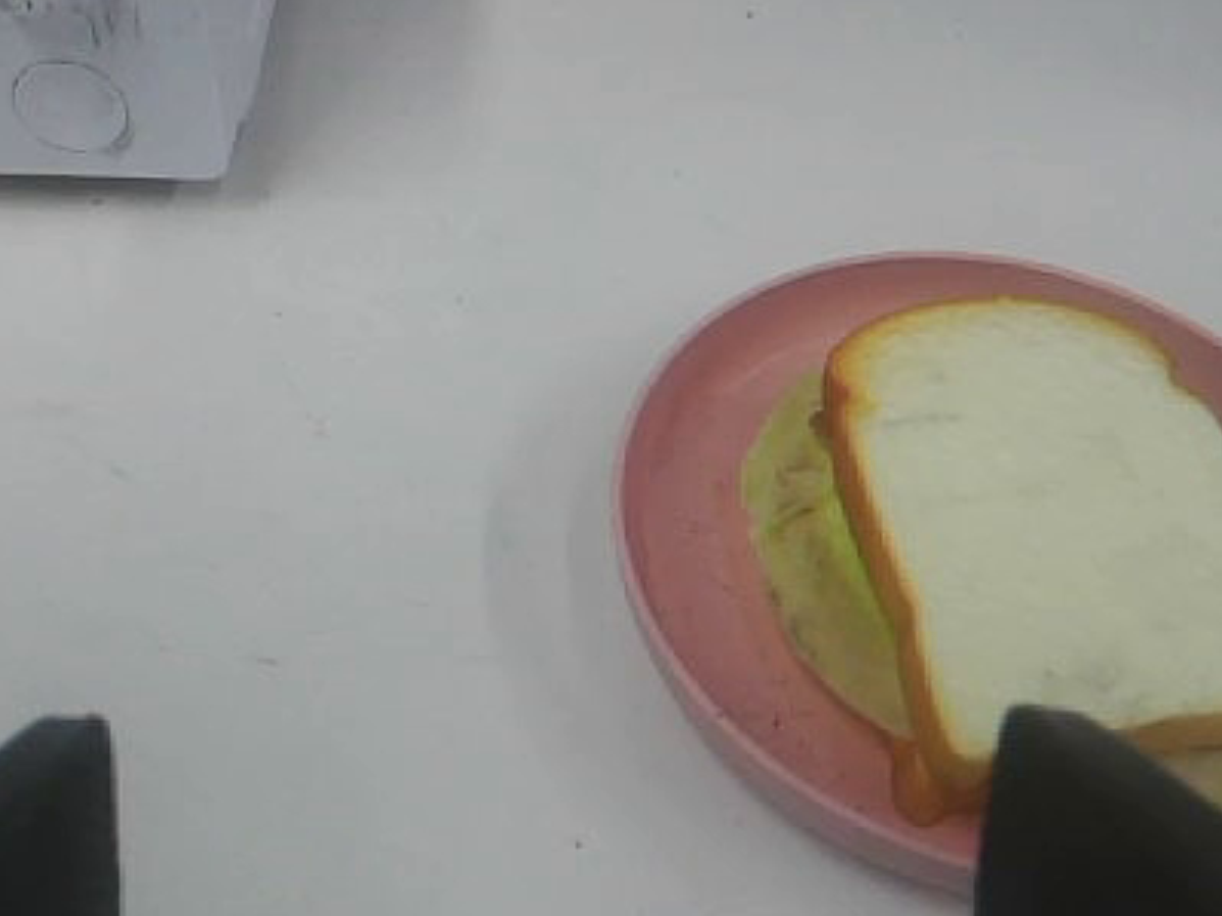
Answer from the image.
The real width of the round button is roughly 3.5 cm.
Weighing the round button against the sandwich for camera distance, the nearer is the sandwich.
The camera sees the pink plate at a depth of 41.6 cm.
